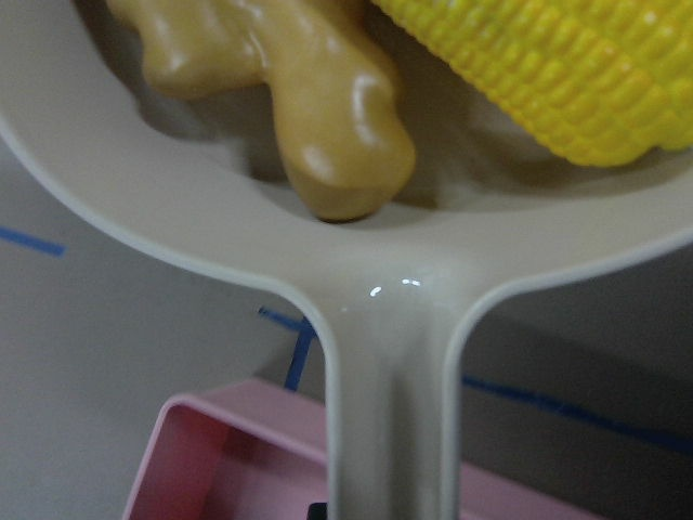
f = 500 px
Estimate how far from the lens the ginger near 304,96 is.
132 mm
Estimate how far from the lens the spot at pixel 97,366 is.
411 mm
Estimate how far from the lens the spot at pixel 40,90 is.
135 mm
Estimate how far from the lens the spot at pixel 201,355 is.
386 mm
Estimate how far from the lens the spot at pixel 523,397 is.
329 mm
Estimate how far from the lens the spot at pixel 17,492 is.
432 mm
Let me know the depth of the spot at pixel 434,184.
162 mm
